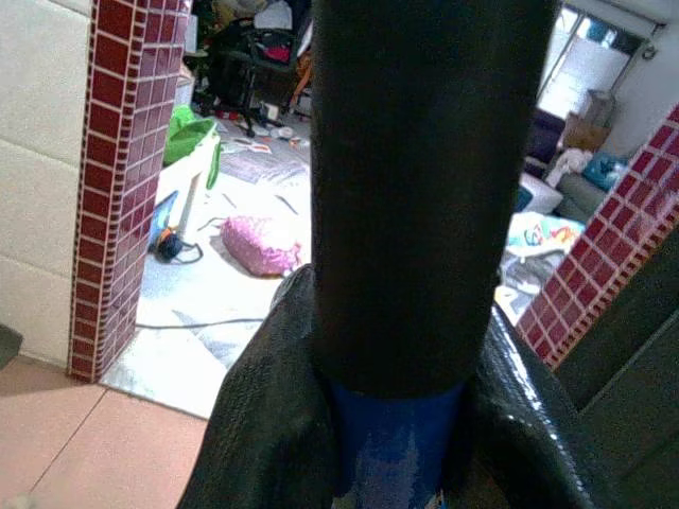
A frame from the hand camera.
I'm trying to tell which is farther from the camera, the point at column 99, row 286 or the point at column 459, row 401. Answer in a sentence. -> The point at column 99, row 286, it's more distant.
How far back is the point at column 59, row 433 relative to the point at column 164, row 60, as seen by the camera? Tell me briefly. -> By about 15.2 cm.
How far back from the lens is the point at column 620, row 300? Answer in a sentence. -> It's 75.2 cm away.
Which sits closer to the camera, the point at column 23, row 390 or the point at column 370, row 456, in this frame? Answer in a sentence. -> The closer one is the point at column 370, row 456.
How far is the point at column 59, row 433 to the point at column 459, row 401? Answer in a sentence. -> That's roughly 101.3 cm.
